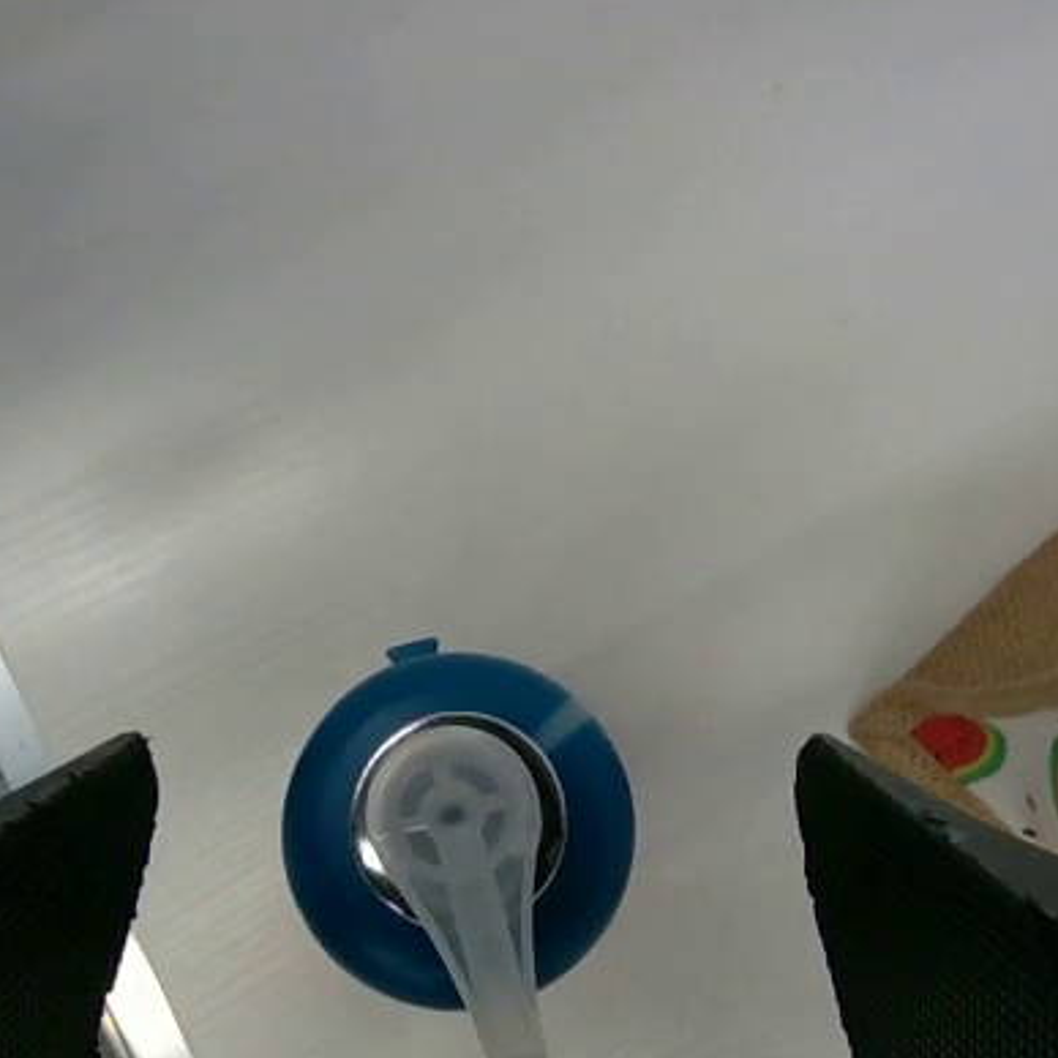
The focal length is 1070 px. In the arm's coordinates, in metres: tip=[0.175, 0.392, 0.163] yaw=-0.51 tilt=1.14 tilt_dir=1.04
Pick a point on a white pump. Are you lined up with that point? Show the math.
White pump: pixel (459, 827)
Where the gripper would land if lowered straight down: (472, 756)
Gap right in the picture ~ -0.002 m
Gap up in the picture ~ -0.010 m
Picture right, in the arm's axes = (cos(yaw), sin(yaw)) = (cos(-0.51), sin(-0.51)) = (0.873, -0.488)
Picture up, in the arm's axes = (-sin(yaw), cos(yaw)) = (0.488, 0.873)
Move = gap right * picture right + gap up * picture up = -0.002 * (0.873, -0.488) + (-0.010) * (0.488, 0.873) = (-0.007, -0.008) m
Target = tip + move = (0.175, 0.392) + (-0.007, -0.008) = (0.168, 0.384) m
Distance to move = sqrt((-0.007)**2 + (-0.008)**2) = 0.011 m
Lined up (within 0.02 m)? 0.011 < 0.02, so yes
